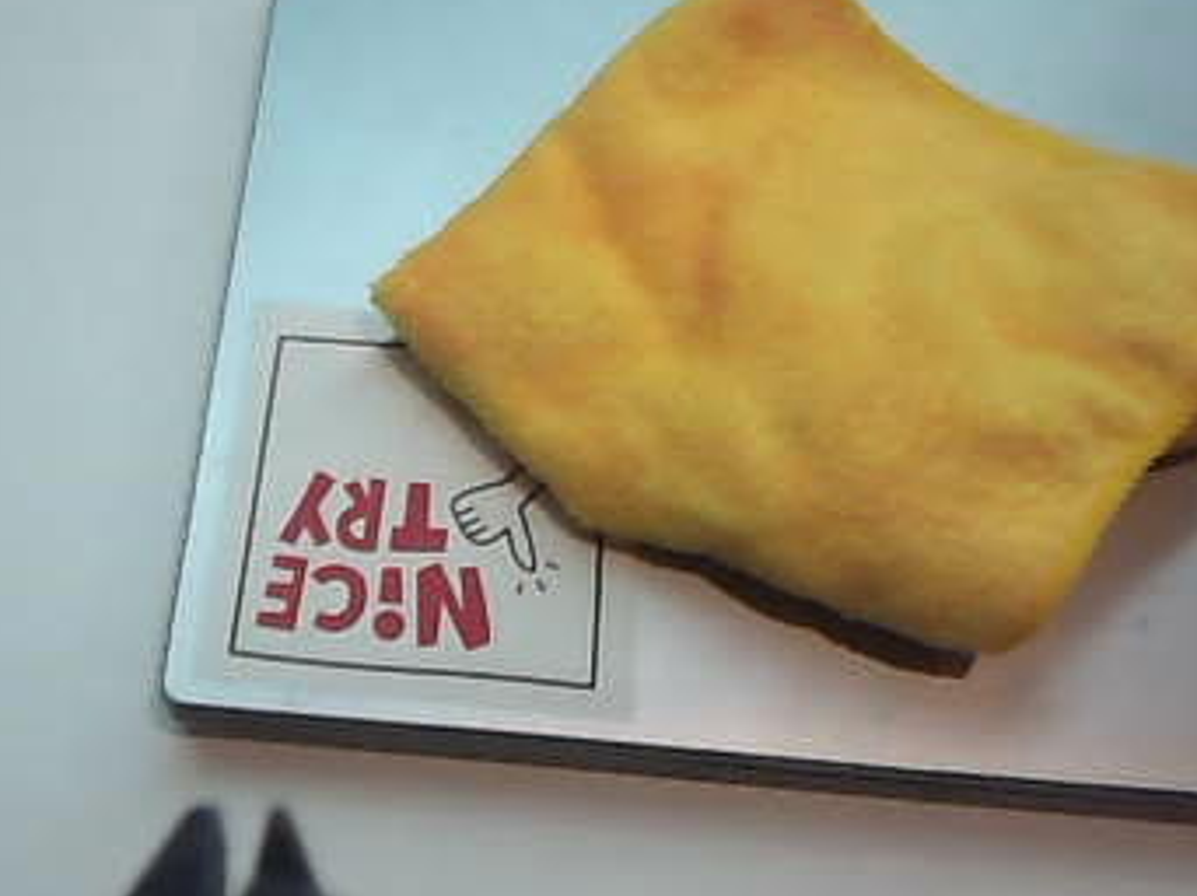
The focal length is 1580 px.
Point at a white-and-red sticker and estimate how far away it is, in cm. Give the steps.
Pixel: (407, 547)
Endpoints: (247, 491), (568, 523)
Span in pixels = √((568 − 247)² + (523 − 491)²) = 323 px
Actual span ≈ 7.1 cm
Distance from the camera = focal length × actual span ÷ span in pixels = 1580 × 7.1 ÷ 323 = 34.7 cm
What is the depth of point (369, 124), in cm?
40.2
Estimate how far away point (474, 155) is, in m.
0.396
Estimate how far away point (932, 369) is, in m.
0.325
